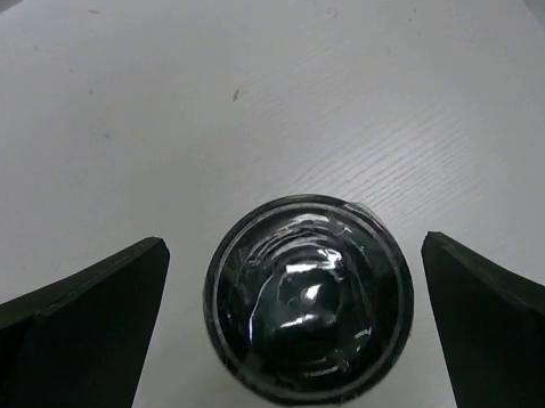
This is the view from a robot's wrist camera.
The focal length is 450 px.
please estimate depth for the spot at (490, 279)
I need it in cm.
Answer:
about 9.5 cm
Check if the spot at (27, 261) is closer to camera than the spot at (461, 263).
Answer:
no
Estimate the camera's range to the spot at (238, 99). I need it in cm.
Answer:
about 28.3 cm
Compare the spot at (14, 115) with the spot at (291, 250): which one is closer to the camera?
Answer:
the spot at (291, 250)
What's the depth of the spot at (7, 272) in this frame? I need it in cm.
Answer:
about 29.0 cm
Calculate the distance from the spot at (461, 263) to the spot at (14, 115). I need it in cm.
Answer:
about 30.0 cm
